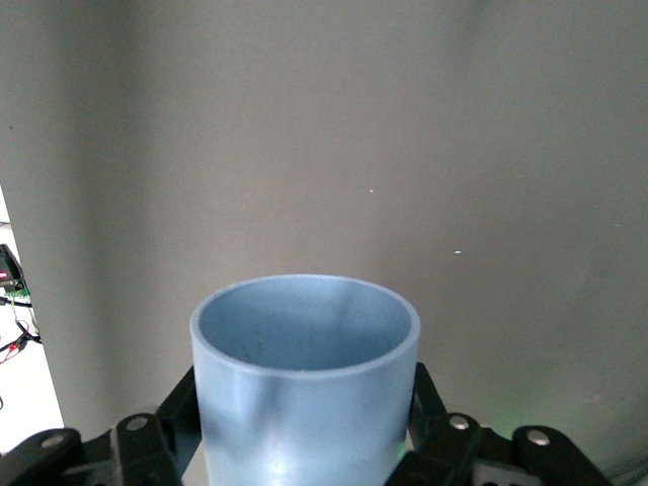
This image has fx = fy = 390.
Input: Tell me the distance from the viewpoint to the spot at pixel (346, 15). Use a full sentence.
Output: Along the camera's viewing axis, the spot at pixel (346, 15) is 428 millimetres out.
Input: What's the depth to the spot at pixel (320, 50)? Use a full sentence.
Output: Along the camera's viewing axis, the spot at pixel (320, 50) is 445 millimetres out.
Input: What is the direct line distance between the spot at pixel (58, 407) and the spot at pixel (456, 149)? Use a full sentence.
Output: A string stretched from the spot at pixel (58, 407) to the spot at pixel (456, 149) would measure 822 millimetres.
Input: Given 2000 millimetres, is the spot at pixel (58, 407) nearer the camera than that? Write 1 for yes and 0 for no.
Output: 1
